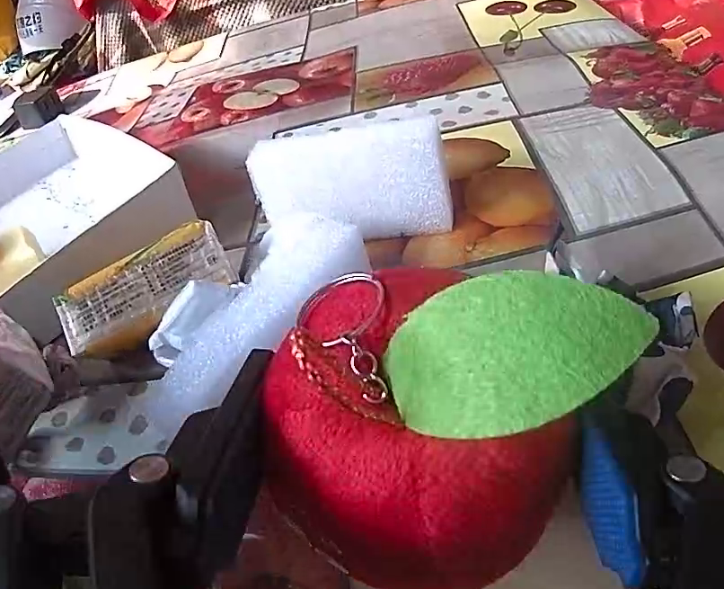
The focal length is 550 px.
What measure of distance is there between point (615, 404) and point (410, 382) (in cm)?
4.0

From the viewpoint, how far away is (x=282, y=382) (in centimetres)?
10.8

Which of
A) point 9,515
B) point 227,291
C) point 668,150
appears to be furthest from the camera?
point 668,150

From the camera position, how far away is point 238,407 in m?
0.103

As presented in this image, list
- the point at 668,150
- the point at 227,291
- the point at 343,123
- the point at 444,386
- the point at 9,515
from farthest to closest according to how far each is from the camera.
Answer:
the point at 343,123
the point at 668,150
the point at 227,291
the point at 444,386
the point at 9,515

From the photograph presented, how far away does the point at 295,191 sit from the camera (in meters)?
0.238

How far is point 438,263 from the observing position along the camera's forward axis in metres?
0.227

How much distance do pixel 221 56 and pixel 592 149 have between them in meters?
0.425

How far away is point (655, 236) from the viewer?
0.200 m

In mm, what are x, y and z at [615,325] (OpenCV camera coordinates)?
(44, 7, 90)

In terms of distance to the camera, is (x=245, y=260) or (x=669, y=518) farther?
(x=245, y=260)

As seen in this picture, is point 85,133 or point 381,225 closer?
point 381,225

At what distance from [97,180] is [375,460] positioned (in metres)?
0.361

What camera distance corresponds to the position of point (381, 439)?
9.5 centimetres

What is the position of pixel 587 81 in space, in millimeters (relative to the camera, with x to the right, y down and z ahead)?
(141, -132, 309)

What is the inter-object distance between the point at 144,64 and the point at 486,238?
0.547 metres

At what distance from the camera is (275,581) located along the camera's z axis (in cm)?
14.3

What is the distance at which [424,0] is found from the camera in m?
0.500

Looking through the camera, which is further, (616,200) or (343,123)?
(343,123)

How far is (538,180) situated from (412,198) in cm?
6.6

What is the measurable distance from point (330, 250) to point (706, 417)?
12.6 cm

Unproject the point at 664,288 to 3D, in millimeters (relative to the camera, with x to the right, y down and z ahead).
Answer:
(109, 0, 180)

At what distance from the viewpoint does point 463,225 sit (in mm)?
239
